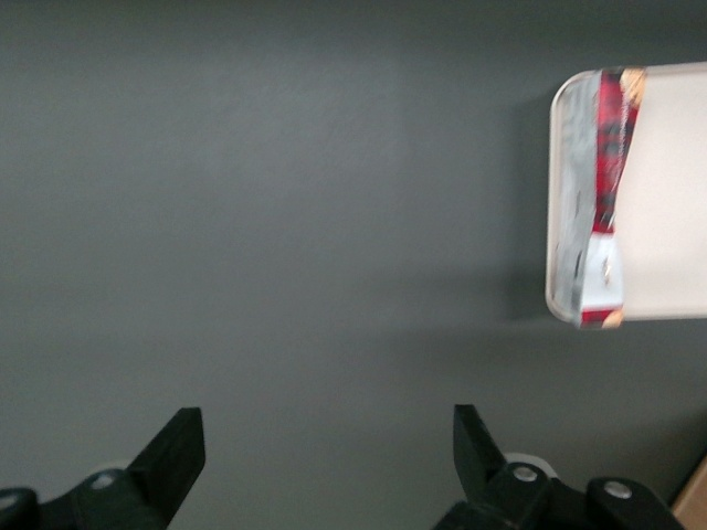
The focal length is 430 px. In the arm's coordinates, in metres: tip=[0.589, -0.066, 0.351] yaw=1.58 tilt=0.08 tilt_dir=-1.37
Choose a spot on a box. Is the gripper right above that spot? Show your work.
Box: pixel (602, 199)
Spot straight below the gripper: (367, 261)
Error right in the picture ≈ 0.228 m
Error up in the picture ≈ 0.072 m
Picture right, in the arm's axes = (cos(yaw), sin(yaw)) = (cos(1.58), sin(1.58)) = (-0.009, 1.000)
Picture up, in the arm's axes = (-sin(yaw), cos(yaw)) = (-1.000, -0.009)
Move = error right · picture right + error up · picture up = 0.228 · (-0.009, 1.000) + 0.072 · (-1.000, -0.009) = (-0.074, 0.227) m
Goal = tip + move = (0.589, -0.066) + (-0.074, 0.227) = (0.515, 0.161) m
Distance to move = √((-0.074)² + 0.227²) = 0.239 m
Lined up (within 0.02 m)? 0.239 ≥ 0.02, so no
